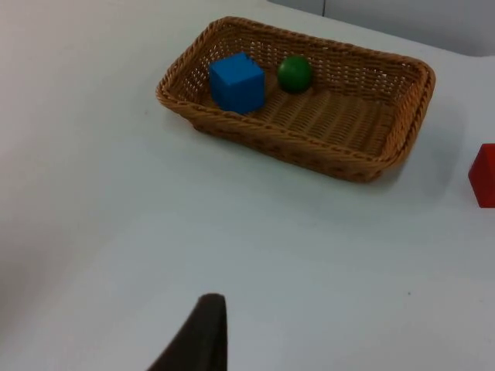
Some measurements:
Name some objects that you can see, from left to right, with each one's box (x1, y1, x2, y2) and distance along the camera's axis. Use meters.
- brown wicker basket: [156, 17, 435, 182], 0.585 m
- blue cube: [210, 53, 265, 114], 0.536 m
- green ball: [278, 56, 312, 93], 0.585 m
- red block: [469, 144, 495, 208], 0.492 m

